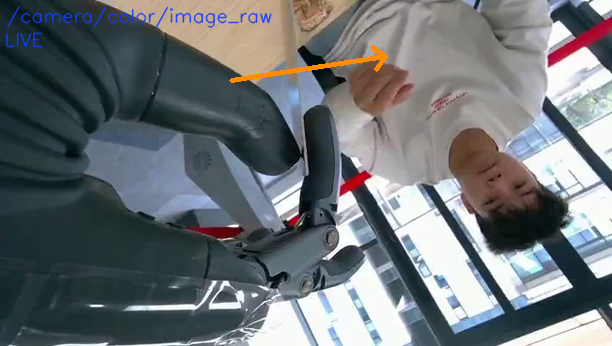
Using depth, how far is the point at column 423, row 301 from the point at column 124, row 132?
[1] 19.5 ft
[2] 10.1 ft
2
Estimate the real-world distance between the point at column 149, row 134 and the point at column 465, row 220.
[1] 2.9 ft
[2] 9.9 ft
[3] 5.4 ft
2
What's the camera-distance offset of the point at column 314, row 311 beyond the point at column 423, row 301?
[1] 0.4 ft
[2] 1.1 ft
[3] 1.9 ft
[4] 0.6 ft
3
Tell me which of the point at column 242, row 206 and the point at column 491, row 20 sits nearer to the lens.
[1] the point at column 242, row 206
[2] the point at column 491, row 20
2
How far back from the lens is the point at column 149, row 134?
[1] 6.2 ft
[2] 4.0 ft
1
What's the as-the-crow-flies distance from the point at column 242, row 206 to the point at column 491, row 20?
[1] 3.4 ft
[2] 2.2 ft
1
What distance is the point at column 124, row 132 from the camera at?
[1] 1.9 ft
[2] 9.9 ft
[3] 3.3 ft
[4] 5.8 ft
4
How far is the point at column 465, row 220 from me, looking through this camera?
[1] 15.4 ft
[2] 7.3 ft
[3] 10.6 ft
3
